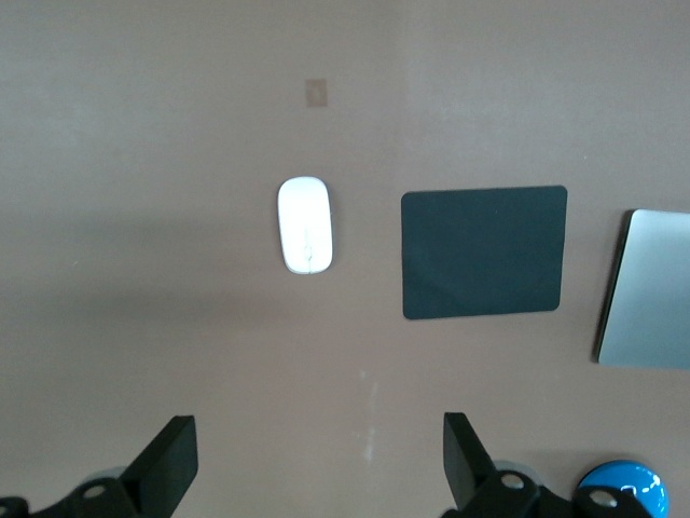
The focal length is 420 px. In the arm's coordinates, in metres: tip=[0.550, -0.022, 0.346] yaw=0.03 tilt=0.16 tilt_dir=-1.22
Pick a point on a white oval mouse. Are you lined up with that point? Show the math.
White oval mouse: at (303, 194)
Where the gripper would land: (324, 247)
Offset right in the picture ≈ -0.023 m
Offset up in the picture ≈ 0.063 m
Picture right, in the arm's axes = (cos(yaw), sin(yaw)) = (cos(0.03), sin(0.03)) = (1.000, 0.030)
Picture up, in the arm's axes = (-sin(yaw), cos(yaw)) = (-0.030, 1.000)
Move = offset right · picture right + offset up · picture up = -0.023 · (1.000, 0.030) + 0.063 · (-0.030, 1.000) = (-0.025, 0.062) m
Target = tip + move = (0.550, -0.022) + (-0.025, 0.062) = (0.525, 0.040) m
Distance to move = √((-0.025)² + 0.062²) = 0.067 m
Lined up (within 0.02 m)? 0.067 ≥ 0.02, so no
